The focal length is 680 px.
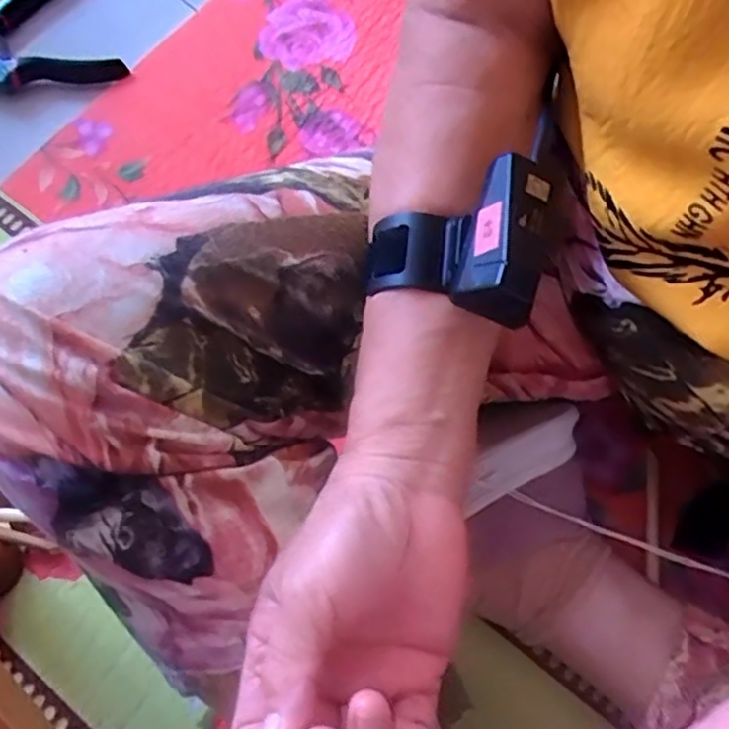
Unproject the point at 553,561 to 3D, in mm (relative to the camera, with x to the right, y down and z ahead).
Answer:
(112, 116, 410)

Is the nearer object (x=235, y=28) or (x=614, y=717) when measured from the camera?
(x=614, y=717)

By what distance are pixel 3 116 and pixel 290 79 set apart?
256 mm

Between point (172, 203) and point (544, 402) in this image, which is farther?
point (544, 402)

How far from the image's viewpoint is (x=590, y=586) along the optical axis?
0.40 m

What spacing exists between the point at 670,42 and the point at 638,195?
2.74 inches

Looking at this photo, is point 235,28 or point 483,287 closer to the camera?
point 483,287

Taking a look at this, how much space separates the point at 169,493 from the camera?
0.960 ft

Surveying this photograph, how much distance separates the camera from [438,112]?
0.31m

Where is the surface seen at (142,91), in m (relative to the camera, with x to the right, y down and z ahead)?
(-0.182, -0.225, 0.553)

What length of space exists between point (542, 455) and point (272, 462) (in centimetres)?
17.2

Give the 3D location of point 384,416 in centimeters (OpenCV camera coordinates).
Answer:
(0.9, 2.2, 29.3)

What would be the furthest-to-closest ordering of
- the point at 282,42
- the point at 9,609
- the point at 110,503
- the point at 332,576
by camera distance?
the point at 282,42
the point at 9,609
the point at 110,503
the point at 332,576

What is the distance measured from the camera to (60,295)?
0.887 ft

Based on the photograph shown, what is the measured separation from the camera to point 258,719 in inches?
10.66

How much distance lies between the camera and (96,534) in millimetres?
291

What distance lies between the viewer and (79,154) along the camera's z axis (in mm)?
550

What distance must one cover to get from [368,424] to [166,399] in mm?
86

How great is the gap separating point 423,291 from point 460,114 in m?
0.08

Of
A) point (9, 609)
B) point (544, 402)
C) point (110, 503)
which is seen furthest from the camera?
point (9, 609)

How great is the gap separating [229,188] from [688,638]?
1.145ft

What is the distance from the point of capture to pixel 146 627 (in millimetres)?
321

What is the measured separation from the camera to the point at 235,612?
30.3 cm
